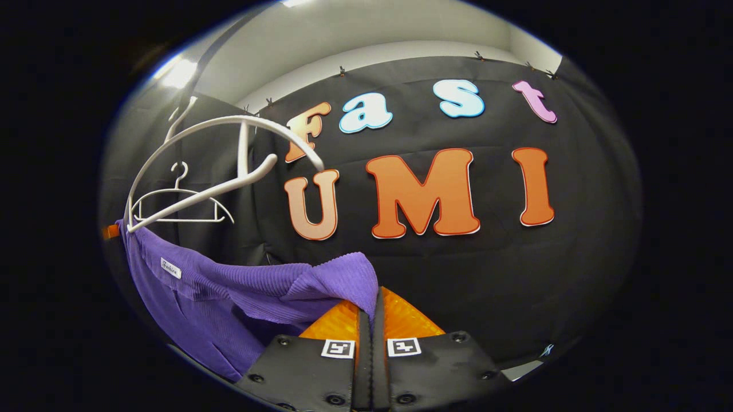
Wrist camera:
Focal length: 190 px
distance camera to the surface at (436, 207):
55.0 cm
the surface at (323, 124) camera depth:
75.7 cm
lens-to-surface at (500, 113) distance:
44.4 cm
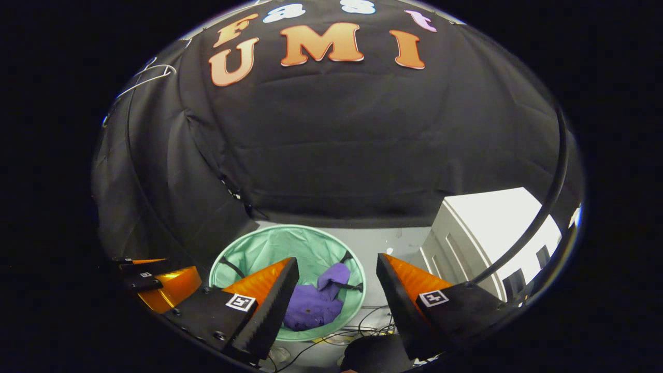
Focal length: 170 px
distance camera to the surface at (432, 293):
6.3 cm
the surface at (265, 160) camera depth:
84.4 cm
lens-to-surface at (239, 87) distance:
57.9 cm
